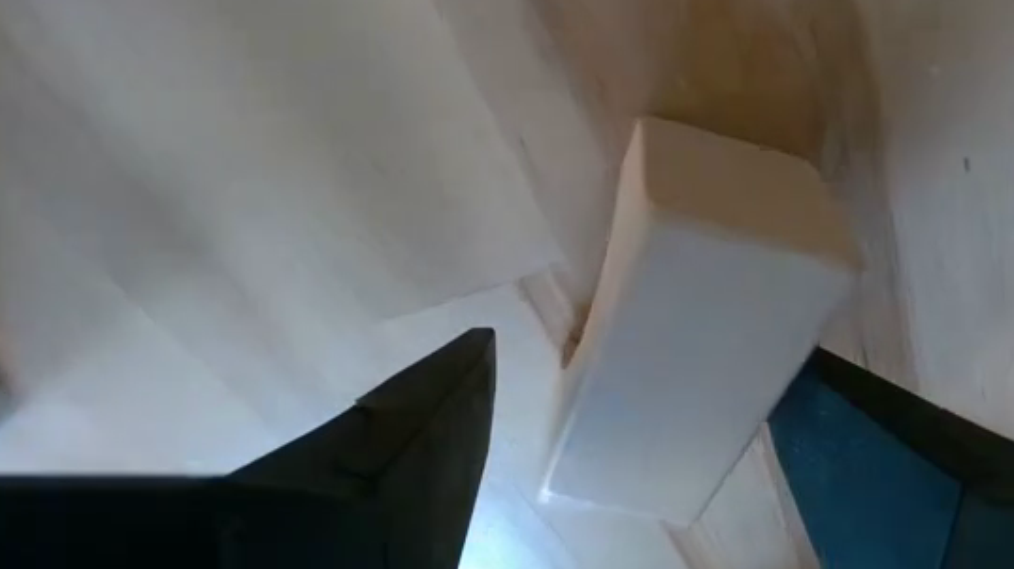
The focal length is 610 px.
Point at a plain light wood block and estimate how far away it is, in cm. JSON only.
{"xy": [732, 264], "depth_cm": 7.6}
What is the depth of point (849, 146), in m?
0.098
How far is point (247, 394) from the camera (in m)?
0.140
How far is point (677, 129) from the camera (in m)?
0.095
